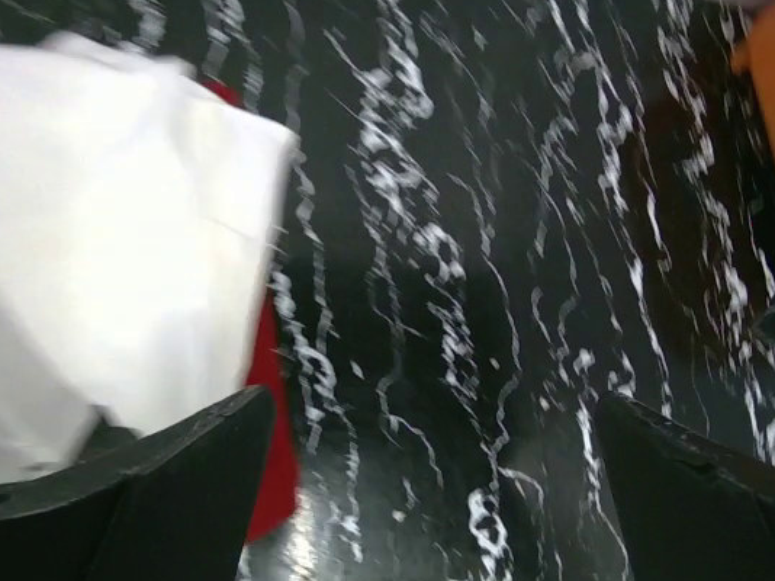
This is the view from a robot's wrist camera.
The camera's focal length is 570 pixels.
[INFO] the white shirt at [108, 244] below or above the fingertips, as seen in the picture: above
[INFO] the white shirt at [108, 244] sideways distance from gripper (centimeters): 12 to the left
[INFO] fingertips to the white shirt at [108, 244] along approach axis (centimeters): 8
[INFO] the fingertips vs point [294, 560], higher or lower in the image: higher
